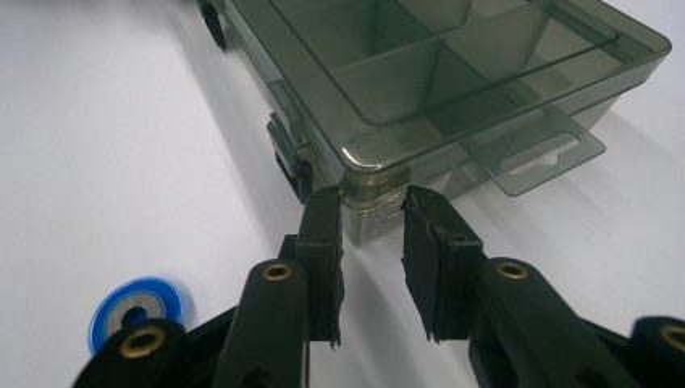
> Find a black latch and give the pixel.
(294, 165)
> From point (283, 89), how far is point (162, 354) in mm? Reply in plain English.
The segment joining point (283, 89) and point (162, 354) has a length of 79 millimeters.
